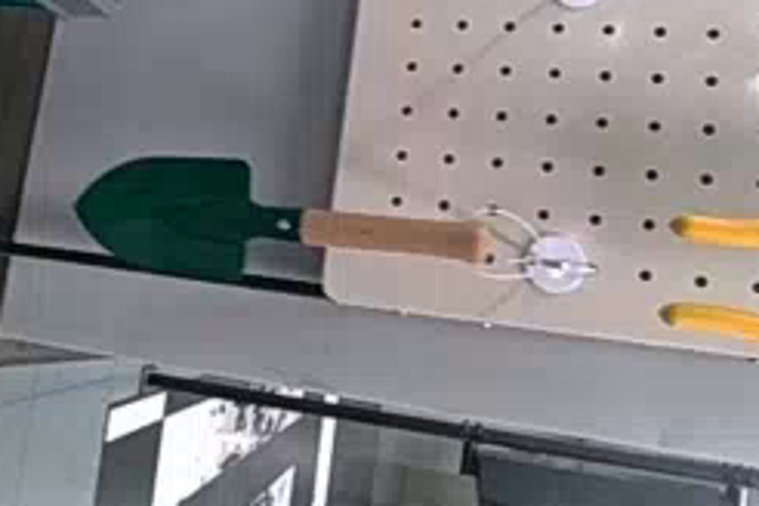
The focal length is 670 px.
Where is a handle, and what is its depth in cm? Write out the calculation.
Position in the image: (448, 239)
Endpoints: (302, 229), (493, 245)
Size in the image = sqrt((493 - 302)^2 + (245 - 229)^2) = 192 px
Real size: about 9.0 cm
Depth = focal length * real size / size in the image = 670 * 9.0 / 192 = 31.4 cm
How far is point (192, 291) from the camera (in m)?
0.473
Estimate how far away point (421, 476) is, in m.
3.925
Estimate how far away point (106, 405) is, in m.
2.123
